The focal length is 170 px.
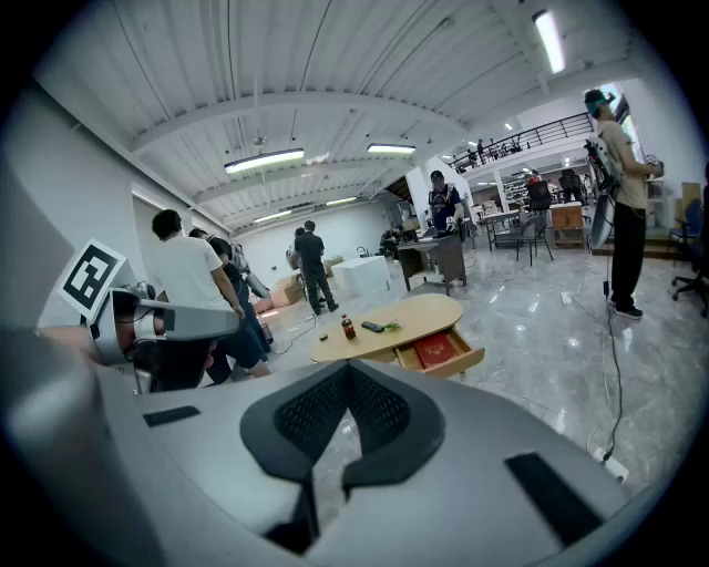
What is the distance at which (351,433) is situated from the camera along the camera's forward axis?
0.829m

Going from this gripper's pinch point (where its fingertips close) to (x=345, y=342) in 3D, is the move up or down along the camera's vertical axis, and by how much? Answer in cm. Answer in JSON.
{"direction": "down", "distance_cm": 33.0}

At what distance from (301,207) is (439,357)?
549.9 centimetres

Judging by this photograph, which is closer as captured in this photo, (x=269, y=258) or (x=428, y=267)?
(x=428, y=267)

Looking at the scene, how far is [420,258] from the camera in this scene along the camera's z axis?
266.5 cm

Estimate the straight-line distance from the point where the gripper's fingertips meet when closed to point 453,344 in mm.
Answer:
911

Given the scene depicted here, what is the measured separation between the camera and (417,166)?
4.162 m

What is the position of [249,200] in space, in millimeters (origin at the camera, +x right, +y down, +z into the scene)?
(-2732, -2096, 3831)

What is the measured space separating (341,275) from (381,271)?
0.979 m

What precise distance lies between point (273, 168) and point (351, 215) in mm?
3034

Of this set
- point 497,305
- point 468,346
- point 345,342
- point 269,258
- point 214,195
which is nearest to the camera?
point 468,346

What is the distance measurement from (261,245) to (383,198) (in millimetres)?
4438

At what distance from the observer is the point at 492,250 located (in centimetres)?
307.3

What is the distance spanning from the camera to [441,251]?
1806mm

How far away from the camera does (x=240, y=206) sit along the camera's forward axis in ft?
12.796

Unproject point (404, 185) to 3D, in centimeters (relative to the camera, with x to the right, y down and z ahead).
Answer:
(181.8, -321.6, 515.0)

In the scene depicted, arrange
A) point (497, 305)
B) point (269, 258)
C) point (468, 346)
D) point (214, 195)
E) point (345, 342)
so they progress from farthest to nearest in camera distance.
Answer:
point (269, 258) → point (214, 195) → point (497, 305) → point (345, 342) → point (468, 346)

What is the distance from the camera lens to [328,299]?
2786mm

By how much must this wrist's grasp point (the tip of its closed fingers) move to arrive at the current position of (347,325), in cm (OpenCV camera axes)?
(-2.0, 21.8, 85.5)

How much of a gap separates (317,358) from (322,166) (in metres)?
3.891

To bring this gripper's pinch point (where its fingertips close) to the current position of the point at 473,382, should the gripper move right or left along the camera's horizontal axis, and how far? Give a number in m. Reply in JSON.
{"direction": "right", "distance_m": 0.781}

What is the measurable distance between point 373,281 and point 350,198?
138.61 inches

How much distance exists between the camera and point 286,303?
13.839ft

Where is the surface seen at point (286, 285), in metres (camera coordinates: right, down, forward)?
(-1.795, 0.165, 4.399)

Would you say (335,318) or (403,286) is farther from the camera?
(403,286)

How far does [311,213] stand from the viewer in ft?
17.035

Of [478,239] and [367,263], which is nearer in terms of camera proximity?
[367,263]
